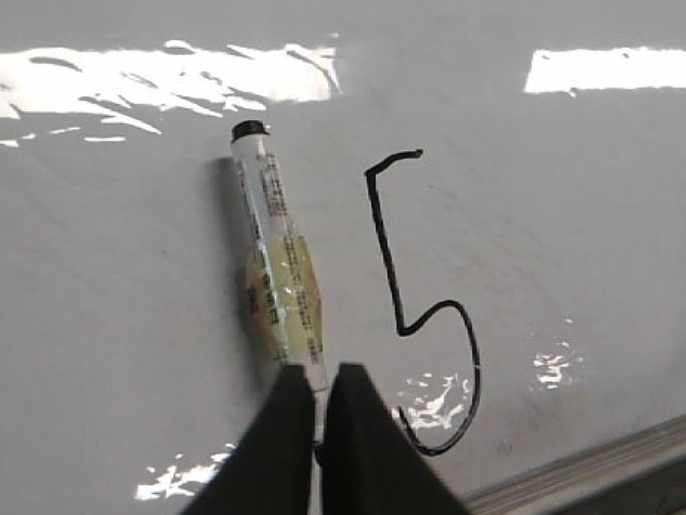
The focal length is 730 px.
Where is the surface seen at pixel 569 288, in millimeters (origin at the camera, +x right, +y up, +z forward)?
(109, -15, 359)

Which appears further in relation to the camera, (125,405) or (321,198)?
(321,198)

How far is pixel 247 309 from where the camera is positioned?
0.900 feet

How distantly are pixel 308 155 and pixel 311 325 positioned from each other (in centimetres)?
7.8

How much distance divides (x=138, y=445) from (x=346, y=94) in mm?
166

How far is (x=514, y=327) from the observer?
33.8cm

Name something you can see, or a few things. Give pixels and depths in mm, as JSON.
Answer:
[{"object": "marker", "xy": [276, 248], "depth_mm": 264}]

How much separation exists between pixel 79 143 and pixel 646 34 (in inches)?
13.10

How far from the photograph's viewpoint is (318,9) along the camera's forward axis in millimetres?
319

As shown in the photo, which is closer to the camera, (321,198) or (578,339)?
(321,198)

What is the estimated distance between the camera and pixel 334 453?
9.6 centimetres

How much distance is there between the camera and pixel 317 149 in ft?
0.997

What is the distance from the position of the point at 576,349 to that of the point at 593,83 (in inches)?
5.75

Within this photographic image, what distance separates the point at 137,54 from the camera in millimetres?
272

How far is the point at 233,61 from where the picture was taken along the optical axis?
0.960 feet

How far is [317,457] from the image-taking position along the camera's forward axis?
184mm

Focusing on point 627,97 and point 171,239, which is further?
point 627,97

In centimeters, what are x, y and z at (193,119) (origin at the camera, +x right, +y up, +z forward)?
(-5.8, 5.3, 27.9)
